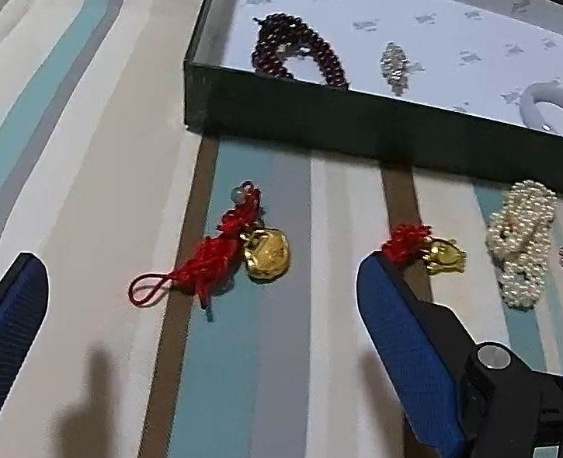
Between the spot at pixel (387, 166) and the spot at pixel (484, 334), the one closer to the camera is the spot at pixel (484, 334).
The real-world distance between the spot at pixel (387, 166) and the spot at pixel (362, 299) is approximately 0.111 metres.
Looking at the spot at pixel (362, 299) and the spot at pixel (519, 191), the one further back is the spot at pixel (519, 191).
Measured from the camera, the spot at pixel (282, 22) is 0.248 metres away.
